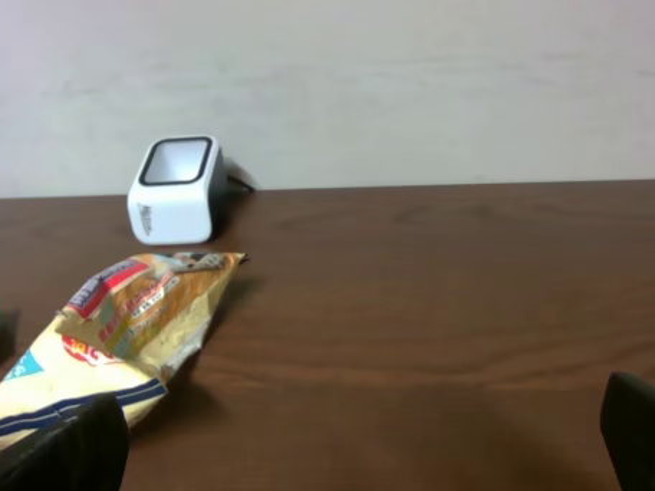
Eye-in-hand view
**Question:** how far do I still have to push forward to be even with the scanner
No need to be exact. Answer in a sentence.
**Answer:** I'd say 40 cm.

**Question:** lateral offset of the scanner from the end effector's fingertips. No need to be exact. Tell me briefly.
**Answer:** Probably 19 cm to the left.

